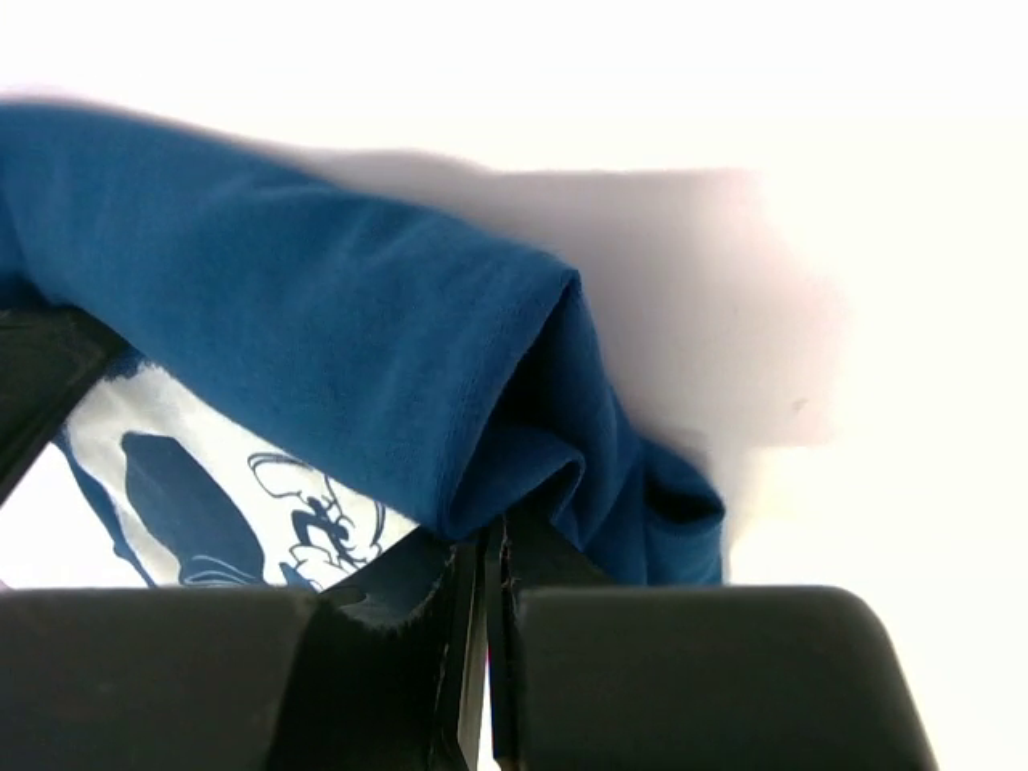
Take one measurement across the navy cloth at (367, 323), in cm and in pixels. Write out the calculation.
True size ≈ 5.9 cm
Edge pixels: (313, 467), (412, 205)
Apparent size = √((412 − 313)² + (467 − 205)²) = 280 px
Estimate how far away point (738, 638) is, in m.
0.031
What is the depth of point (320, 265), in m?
0.135
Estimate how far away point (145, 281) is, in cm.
15.4
